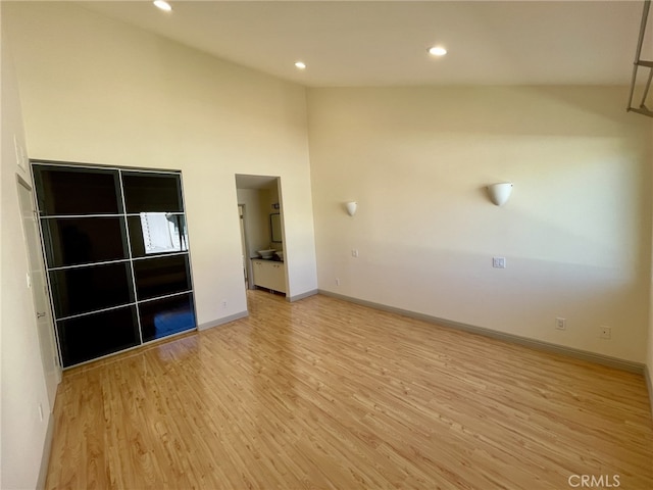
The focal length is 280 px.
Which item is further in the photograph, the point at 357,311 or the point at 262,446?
the point at 357,311

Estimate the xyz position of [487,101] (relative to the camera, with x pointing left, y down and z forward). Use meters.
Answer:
(-1.91, -1.71, 3.28)

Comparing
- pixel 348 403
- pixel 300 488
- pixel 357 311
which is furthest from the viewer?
pixel 357 311

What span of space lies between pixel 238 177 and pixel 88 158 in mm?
2023

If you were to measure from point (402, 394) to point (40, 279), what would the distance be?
3.71 meters

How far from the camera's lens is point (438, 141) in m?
3.73

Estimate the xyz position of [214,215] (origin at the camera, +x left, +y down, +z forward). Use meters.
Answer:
(1.75, -0.46, 4.32)

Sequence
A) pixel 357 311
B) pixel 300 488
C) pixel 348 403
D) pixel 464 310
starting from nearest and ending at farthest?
pixel 300 488 < pixel 348 403 < pixel 464 310 < pixel 357 311

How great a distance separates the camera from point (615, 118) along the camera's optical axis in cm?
256

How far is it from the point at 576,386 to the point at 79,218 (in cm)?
547

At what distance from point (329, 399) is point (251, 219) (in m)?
5.10

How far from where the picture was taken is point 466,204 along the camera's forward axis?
3562 mm

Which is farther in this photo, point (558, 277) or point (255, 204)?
point (255, 204)

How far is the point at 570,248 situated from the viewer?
289 centimetres

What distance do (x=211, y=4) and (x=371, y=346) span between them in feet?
13.4

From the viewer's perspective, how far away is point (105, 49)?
3291 millimetres

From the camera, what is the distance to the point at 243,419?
2.29 m

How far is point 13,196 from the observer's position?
2.09 meters

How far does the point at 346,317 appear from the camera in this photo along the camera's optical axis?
14.7 ft

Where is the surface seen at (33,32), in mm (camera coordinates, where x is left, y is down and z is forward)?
(3040, -2204, 2850)

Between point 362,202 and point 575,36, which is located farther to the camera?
point 362,202

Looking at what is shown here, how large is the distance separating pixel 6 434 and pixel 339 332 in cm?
314

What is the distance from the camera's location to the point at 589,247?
2785 mm
